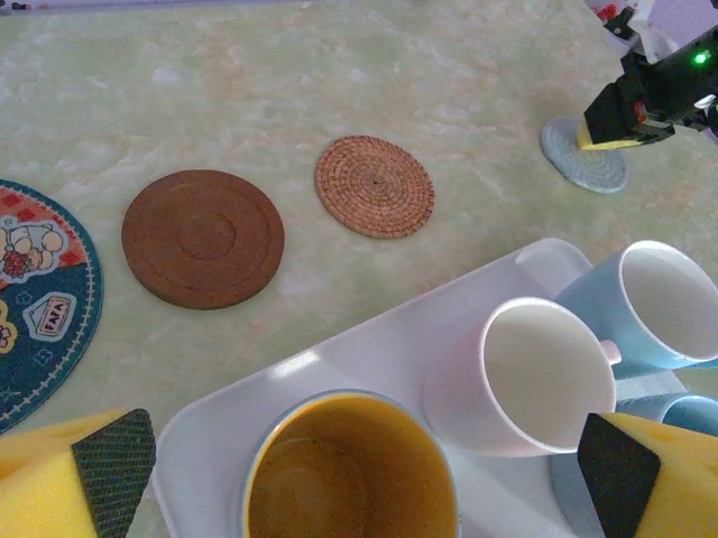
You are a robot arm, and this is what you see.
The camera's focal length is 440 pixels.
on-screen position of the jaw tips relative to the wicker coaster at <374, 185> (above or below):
below
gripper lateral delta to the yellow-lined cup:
0.8 cm to the left
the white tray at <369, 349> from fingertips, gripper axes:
0.3 cm to the right, 12.9 cm down, 17.6 cm forward
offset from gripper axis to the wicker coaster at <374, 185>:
0.6 cm to the right, 5.1 cm down
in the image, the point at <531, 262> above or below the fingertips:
above
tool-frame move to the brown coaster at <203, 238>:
11.5 cm to the left, 6.0 cm down, 21.0 cm forward
